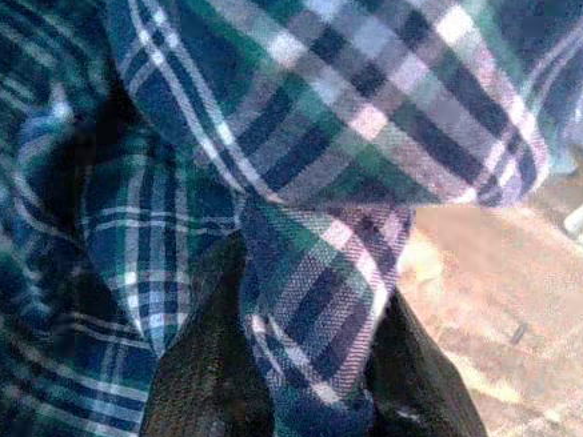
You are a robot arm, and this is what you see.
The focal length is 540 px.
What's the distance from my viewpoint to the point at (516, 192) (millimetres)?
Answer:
About 65 mm.
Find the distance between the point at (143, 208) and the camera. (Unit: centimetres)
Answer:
It's about 10.5 cm away.
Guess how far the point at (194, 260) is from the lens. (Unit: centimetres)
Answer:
Looks like 9.7 cm.
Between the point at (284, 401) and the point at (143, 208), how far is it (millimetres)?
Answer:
About 58 mm.
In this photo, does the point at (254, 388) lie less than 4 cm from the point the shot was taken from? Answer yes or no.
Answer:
no
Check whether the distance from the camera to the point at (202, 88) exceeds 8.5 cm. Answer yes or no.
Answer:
no
